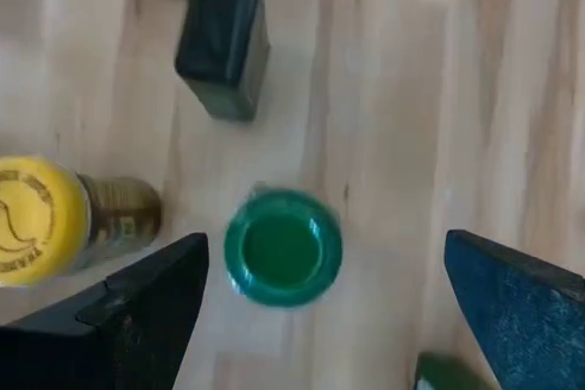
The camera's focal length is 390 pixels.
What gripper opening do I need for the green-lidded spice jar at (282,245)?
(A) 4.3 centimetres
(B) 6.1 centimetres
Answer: A
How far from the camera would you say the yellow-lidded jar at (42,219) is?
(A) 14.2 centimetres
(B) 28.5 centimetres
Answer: A
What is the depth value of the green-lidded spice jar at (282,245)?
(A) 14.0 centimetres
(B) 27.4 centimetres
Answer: A
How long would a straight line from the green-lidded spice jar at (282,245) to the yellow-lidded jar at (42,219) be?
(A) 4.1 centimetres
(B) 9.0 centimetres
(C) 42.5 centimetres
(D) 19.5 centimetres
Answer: B
